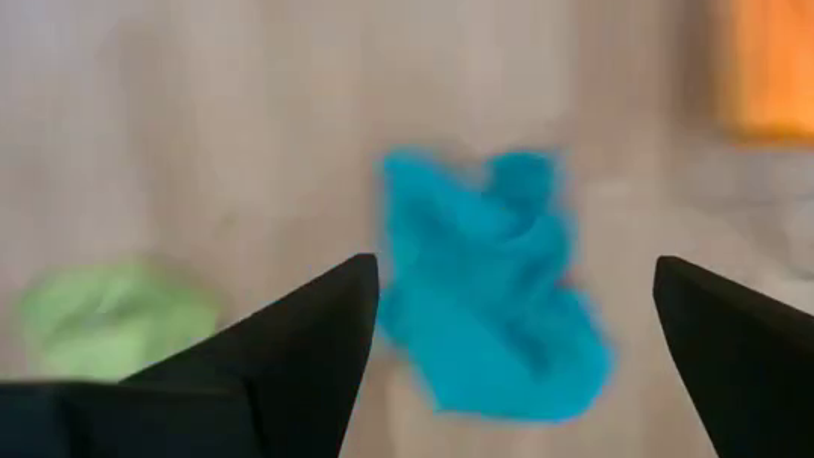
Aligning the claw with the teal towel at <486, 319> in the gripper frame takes 0.9 cm to the left and 12.5 cm down.
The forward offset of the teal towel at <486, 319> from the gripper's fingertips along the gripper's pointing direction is 16.9 cm.
